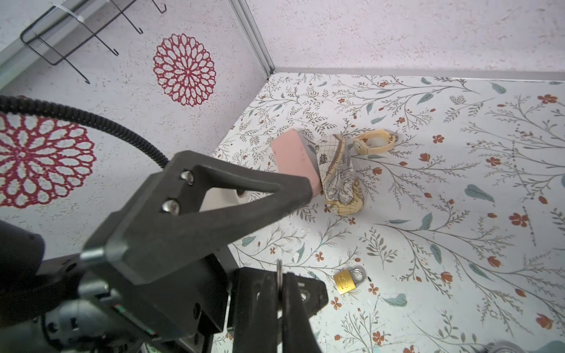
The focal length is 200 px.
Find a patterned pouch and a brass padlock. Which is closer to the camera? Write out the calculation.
Patterned pouch: at (340, 180), depth ≈ 33.0 cm
Brass padlock: at (344, 280), depth ≈ 28.0 cm
Comparison: 28.0 < 33.0
Closer to the camera: brass padlock
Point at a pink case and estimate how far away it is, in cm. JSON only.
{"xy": [295, 161], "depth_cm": 39.9}
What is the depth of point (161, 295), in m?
0.086
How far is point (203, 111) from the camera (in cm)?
61.9
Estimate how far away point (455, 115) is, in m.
0.340
